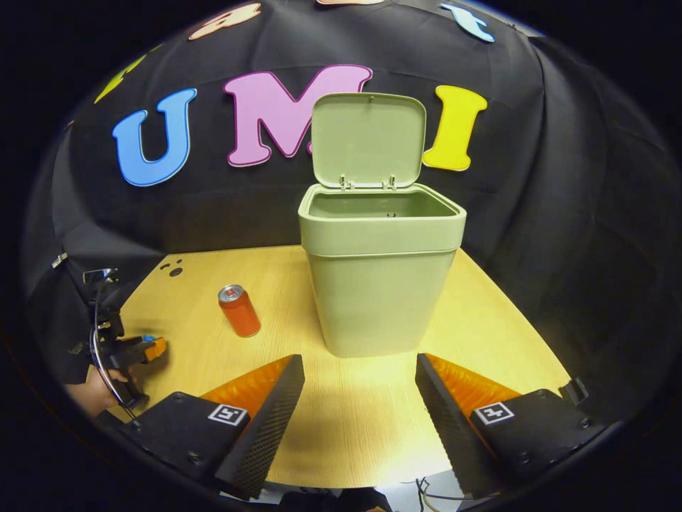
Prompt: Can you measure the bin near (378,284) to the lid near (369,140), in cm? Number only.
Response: 26.3

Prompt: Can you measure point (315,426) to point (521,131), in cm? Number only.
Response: 95.3

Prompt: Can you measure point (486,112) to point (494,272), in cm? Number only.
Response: 68.0

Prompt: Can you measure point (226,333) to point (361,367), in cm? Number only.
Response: 29.6

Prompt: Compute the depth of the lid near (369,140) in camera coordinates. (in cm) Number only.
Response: 33.2

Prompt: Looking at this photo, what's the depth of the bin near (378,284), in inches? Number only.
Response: 10.6

